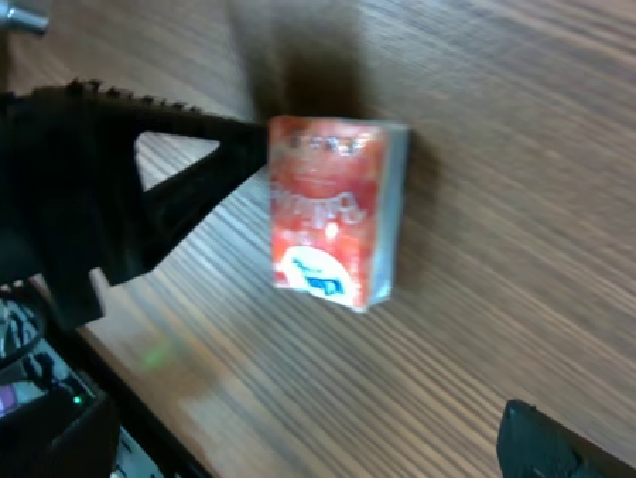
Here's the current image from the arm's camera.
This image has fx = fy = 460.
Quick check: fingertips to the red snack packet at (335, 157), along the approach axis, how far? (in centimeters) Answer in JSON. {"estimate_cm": 9.6}
